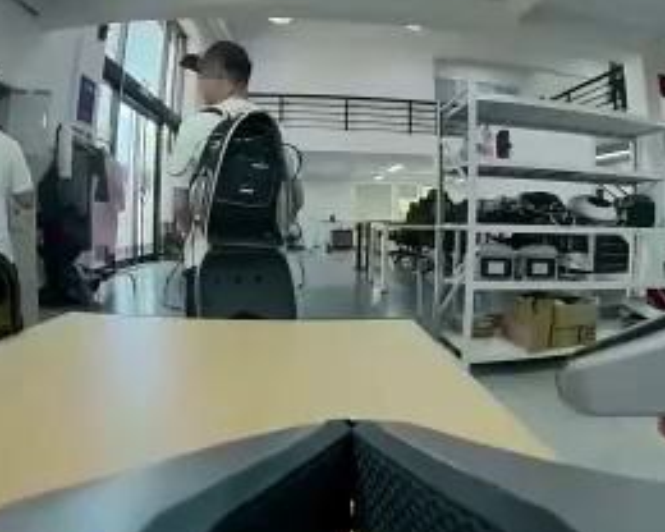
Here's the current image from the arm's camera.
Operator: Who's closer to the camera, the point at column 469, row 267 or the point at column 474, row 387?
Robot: The point at column 474, row 387
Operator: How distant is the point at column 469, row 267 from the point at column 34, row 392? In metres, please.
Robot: 2.13 m
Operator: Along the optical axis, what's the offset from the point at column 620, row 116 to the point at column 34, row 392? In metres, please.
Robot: -1.68 m
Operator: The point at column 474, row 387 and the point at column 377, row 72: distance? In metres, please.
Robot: 5.00 m
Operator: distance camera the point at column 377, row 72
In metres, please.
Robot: 4.74 m
